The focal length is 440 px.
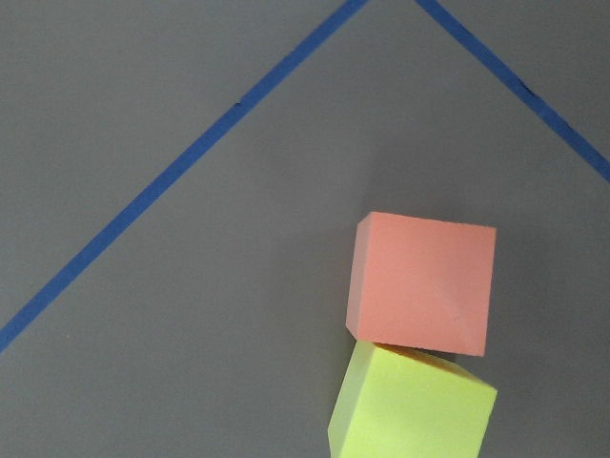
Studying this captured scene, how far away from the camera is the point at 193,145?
0.278 metres

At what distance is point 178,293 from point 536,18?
28.8cm

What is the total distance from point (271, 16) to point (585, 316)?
0.272 metres

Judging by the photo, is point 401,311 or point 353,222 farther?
point 353,222

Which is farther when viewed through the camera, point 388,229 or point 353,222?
point 353,222

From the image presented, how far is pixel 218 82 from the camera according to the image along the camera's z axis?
0.924ft

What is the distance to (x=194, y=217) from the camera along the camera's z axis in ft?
0.901

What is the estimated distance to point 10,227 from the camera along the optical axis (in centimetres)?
27.4

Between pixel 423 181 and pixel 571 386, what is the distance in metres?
0.153

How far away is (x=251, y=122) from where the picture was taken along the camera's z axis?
0.280 m

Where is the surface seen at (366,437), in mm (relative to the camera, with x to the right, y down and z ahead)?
(28, 95, 203)

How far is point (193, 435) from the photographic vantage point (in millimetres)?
264

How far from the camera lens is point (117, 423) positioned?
10.43 inches

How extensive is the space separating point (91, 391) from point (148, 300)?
2.52 inches

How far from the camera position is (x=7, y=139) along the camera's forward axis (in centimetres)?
27.8

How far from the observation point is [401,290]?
0.691 feet

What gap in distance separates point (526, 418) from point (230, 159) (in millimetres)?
239

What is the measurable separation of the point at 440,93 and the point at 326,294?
14.6 cm

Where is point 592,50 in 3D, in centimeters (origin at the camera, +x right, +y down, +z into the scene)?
(18.6, -11.7, 28.4)

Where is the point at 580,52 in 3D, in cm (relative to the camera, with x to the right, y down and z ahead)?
(17.8, -11.5, 28.4)

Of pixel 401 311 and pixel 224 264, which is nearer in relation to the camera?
pixel 401 311
